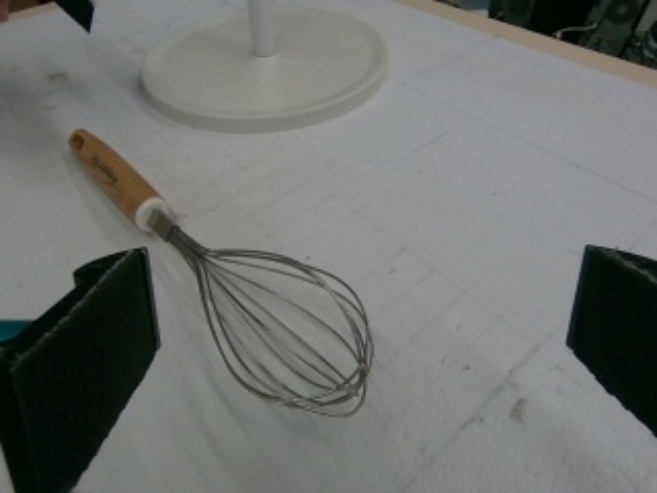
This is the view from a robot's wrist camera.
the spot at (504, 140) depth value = 30.1 cm.
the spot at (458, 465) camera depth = 16.5 cm.
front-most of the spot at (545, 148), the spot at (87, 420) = The spot at (87, 420).
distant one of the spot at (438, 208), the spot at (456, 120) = The spot at (456, 120).
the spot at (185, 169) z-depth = 28.8 cm.
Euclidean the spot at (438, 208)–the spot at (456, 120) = 9.6 cm.
